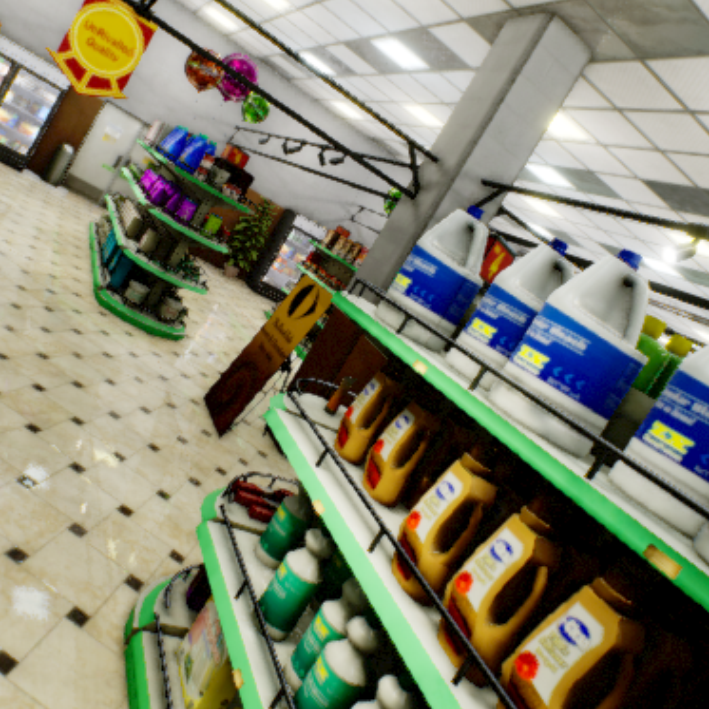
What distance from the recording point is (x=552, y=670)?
57.1 inches

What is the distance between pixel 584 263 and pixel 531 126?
2.03 metres

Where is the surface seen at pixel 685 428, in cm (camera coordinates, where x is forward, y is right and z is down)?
(155, 78, 16)

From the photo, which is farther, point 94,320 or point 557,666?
point 94,320

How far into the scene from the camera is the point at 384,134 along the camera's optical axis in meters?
14.3

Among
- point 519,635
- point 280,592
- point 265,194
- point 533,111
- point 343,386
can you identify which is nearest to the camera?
point 519,635

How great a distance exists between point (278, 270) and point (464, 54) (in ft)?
29.1

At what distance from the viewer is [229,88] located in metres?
8.88

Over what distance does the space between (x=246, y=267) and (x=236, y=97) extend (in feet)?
20.0

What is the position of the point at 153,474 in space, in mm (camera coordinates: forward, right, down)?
(4435, -1477, 839)

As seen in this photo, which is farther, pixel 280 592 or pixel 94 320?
pixel 94 320

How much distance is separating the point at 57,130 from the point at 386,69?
7.91 metres

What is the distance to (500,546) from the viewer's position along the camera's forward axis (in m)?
1.67

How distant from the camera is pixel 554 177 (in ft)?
34.4

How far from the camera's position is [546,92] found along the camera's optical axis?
5818 mm

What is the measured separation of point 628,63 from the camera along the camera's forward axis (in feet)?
18.8

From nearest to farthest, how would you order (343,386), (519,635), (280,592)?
(519,635) < (280,592) < (343,386)

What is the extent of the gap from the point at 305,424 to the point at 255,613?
758mm

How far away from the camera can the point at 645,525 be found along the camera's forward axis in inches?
52.0

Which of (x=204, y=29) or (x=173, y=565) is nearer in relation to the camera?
(x=173, y=565)

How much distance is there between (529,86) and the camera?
5.72 metres

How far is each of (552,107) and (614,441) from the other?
4.81 m

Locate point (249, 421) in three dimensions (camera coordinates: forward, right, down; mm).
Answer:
(6619, -1155, 674)
